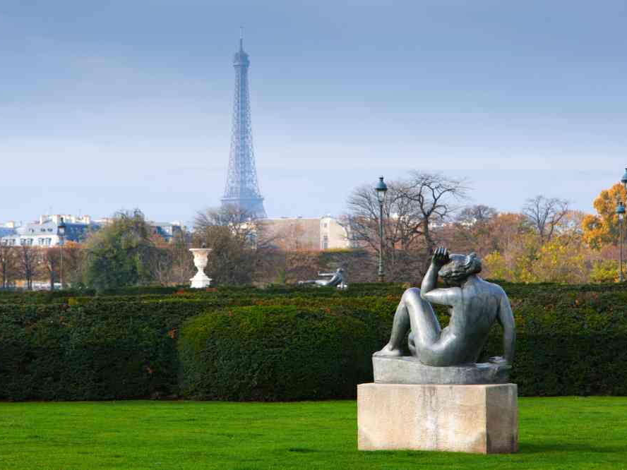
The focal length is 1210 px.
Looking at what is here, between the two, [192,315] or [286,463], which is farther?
[192,315]

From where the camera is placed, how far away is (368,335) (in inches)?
800

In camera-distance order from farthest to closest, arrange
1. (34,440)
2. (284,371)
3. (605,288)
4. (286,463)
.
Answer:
1. (605,288)
2. (284,371)
3. (34,440)
4. (286,463)

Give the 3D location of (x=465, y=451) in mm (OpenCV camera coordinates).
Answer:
(1424, 2025, 11350)

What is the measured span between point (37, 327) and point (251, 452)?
921 centimetres

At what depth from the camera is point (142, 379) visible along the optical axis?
794 inches

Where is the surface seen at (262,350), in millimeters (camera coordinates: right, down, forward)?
(-811, 1829, 19241)

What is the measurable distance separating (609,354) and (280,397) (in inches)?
226

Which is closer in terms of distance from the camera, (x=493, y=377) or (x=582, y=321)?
(x=493, y=377)

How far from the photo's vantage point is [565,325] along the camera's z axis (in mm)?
20736

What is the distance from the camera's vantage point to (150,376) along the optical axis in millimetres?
20191

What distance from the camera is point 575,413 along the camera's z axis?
16756 mm

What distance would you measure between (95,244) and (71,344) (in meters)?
56.0

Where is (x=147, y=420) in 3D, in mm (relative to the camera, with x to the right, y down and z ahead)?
(-2198, 2450, 16063)

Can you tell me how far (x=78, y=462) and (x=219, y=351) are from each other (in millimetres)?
8017

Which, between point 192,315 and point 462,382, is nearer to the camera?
point 462,382

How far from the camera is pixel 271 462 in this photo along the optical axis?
11.3 metres

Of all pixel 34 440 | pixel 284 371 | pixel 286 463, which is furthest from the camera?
pixel 284 371

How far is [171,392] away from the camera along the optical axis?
20.3 metres

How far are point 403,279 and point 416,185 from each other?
23.3 ft

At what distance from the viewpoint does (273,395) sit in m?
19.3

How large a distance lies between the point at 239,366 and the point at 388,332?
9.40 ft

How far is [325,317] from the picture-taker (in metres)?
20.0
